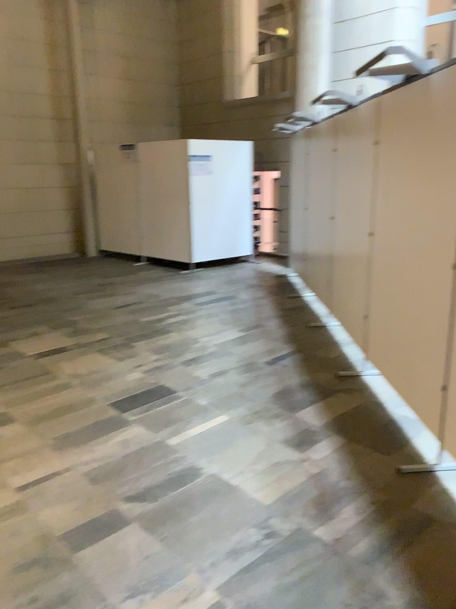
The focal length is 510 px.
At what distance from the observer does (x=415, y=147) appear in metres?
2.64

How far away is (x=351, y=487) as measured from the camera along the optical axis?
2.44 m

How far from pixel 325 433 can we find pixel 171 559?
49.4 inches

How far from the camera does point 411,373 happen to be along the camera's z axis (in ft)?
9.30

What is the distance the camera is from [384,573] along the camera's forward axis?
75.7 inches

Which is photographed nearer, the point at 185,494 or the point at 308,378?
the point at 185,494

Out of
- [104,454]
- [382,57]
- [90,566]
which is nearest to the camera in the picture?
[90,566]

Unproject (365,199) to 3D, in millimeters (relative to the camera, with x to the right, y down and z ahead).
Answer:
(949, -713, 3506)

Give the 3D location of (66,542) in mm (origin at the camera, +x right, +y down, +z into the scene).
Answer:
(-677, 997, 2104)

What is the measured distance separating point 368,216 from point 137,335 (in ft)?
7.72

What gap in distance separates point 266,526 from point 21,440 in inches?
60.7

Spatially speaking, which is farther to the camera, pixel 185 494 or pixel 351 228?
pixel 351 228

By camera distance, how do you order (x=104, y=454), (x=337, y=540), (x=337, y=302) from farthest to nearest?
(x=337, y=302) → (x=104, y=454) → (x=337, y=540)

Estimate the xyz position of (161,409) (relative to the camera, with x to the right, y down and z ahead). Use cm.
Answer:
(-44, 69, 328)

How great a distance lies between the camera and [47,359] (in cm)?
414

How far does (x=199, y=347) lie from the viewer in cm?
440

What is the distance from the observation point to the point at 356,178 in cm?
369

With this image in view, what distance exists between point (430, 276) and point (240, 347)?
7.03 feet

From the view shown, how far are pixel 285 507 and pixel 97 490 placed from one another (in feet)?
2.96

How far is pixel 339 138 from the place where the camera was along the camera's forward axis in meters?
4.16

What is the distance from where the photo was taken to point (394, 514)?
226cm

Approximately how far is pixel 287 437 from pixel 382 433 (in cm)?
56
